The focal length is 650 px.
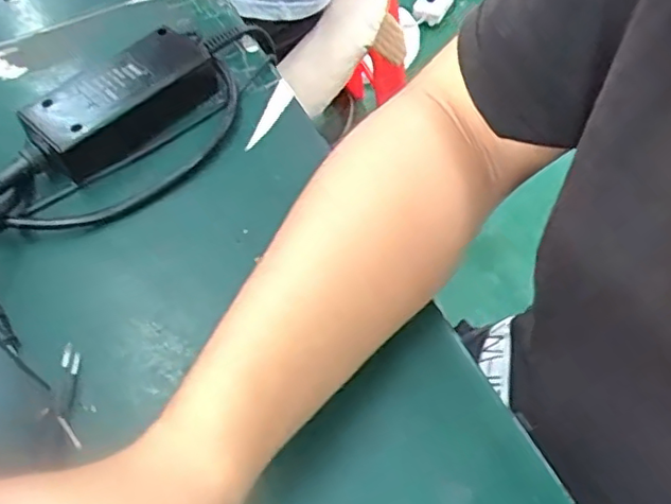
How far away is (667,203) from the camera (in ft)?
0.83

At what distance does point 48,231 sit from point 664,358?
33.0 cm

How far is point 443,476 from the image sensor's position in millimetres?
298

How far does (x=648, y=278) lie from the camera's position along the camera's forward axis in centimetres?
27.5

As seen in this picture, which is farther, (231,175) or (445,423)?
(231,175)

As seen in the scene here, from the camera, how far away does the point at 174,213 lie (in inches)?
15.10

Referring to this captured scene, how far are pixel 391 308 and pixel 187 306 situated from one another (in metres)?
0.12

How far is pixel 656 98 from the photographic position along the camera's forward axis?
0.24 metres

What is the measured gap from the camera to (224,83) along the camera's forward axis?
0.44 meters

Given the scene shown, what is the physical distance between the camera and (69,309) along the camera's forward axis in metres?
0.35

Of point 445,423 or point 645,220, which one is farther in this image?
point 445,423

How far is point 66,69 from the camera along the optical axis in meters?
0.46

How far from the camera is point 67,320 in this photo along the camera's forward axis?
1.151 feet

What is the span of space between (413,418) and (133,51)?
0.29 m

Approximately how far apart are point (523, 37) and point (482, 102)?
38 mm

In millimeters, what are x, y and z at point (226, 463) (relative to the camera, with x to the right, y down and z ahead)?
(-38, 73, 225)

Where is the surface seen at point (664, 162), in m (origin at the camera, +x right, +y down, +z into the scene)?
(0.125, -0.034, 0.247)

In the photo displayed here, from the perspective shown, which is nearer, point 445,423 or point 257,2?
point 445,423

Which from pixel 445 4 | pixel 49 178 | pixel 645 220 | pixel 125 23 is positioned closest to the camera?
pixel 645 220

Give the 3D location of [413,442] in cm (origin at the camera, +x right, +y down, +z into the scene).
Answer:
(3.6, 8.9, 30.3)

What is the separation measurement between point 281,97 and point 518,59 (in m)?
0.19

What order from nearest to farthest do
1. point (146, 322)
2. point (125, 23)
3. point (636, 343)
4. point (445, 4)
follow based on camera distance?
point (636, 343), point (146, 322), point (125, 23), point (445, 4)

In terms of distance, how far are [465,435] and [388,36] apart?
727 mm
